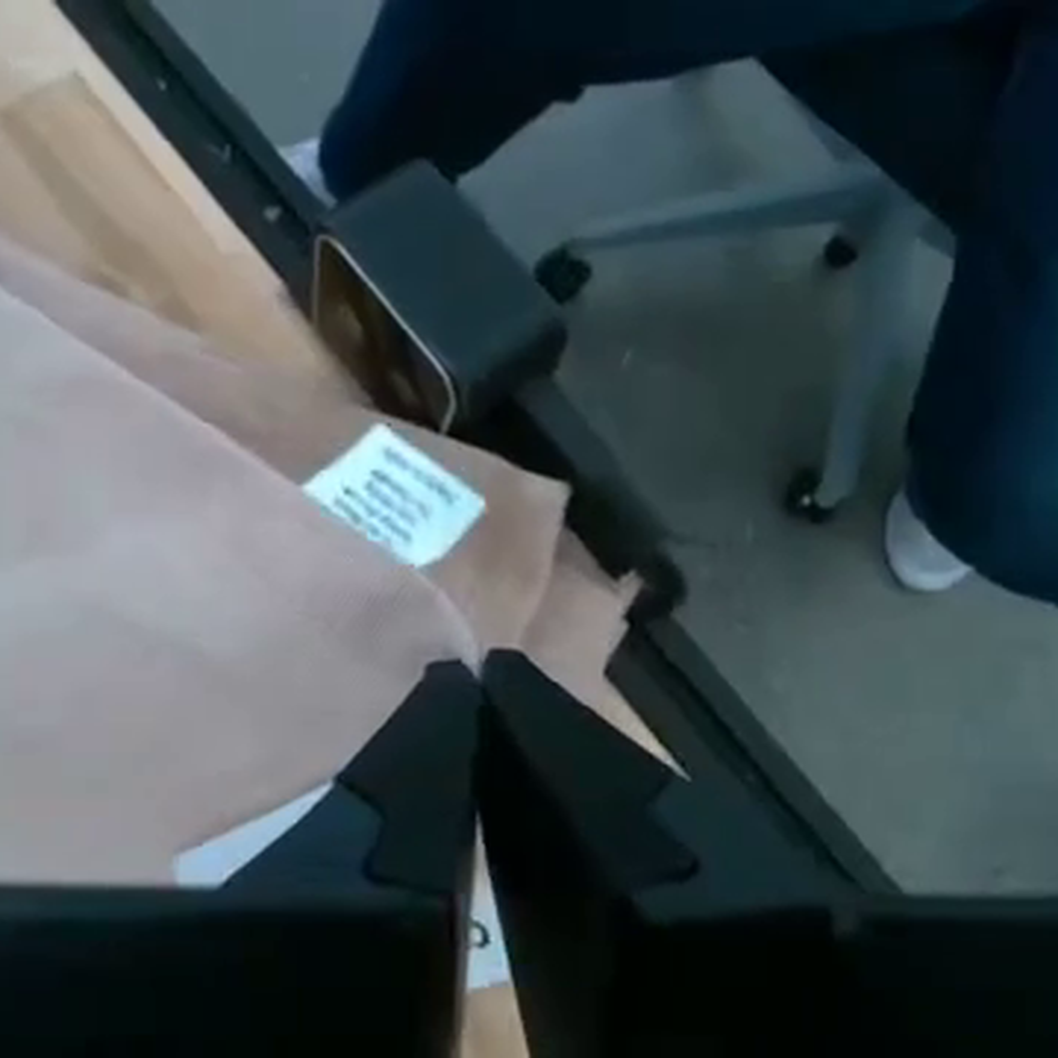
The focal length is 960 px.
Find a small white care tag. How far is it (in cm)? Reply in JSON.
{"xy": [386, 489], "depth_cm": 20.3}
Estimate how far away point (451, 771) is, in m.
0.075
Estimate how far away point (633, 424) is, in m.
1.069
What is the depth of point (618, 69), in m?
0.658
